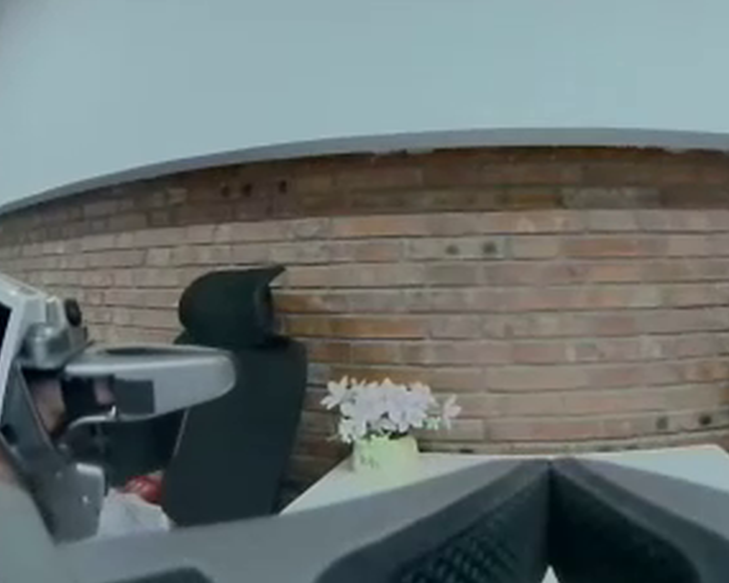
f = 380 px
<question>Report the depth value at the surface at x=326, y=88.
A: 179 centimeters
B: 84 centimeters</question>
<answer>B: 84 centimeters</answer>
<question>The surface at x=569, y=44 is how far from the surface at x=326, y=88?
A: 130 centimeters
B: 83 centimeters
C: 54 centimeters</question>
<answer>C: 54 centimeters</answer>
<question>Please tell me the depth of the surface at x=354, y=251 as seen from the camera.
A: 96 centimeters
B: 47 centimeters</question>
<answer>A: 96 centimeters</answer>
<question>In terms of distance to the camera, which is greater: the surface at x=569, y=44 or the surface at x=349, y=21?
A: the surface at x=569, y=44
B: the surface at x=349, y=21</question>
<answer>B: the surface at x=349, y=21</answer>
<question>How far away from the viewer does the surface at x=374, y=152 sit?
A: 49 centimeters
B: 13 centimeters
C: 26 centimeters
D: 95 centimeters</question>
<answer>D: 95 centimeters</answer>
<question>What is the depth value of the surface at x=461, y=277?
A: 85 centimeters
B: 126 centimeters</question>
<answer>A: 85 centimeters</answer>
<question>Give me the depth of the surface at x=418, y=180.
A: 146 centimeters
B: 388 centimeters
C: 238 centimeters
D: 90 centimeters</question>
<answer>D: 90 centimeters</answer>
